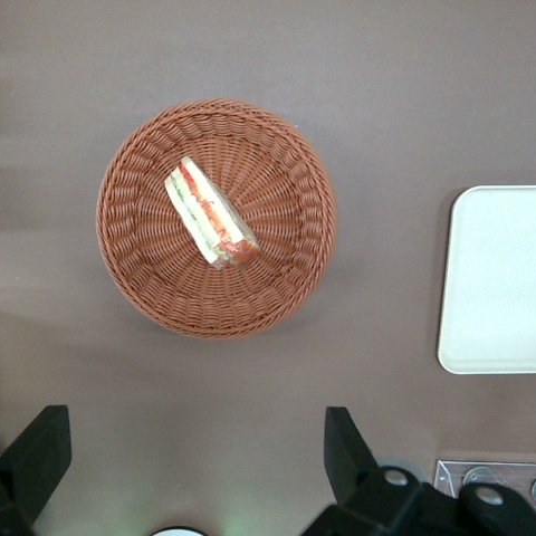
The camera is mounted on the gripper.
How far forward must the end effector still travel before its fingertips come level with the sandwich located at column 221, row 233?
312 mm

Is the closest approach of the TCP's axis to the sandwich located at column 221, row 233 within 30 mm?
No

